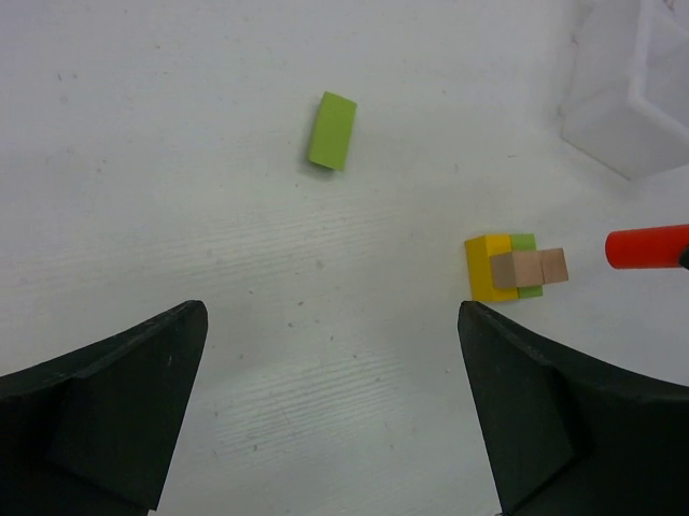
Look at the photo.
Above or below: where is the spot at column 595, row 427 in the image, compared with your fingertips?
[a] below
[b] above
[a]
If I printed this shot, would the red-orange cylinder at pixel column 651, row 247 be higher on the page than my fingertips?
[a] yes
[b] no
[a]
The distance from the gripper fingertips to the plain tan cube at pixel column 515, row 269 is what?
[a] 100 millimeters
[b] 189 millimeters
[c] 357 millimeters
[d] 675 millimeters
[b]
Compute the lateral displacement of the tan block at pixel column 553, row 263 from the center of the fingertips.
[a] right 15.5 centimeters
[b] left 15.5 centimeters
[a]
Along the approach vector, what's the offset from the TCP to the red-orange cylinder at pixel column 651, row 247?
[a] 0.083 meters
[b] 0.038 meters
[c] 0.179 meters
[a]
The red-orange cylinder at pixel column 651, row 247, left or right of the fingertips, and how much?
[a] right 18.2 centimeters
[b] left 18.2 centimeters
[a]
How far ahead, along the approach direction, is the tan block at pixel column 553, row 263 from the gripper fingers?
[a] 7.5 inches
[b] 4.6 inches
[b]
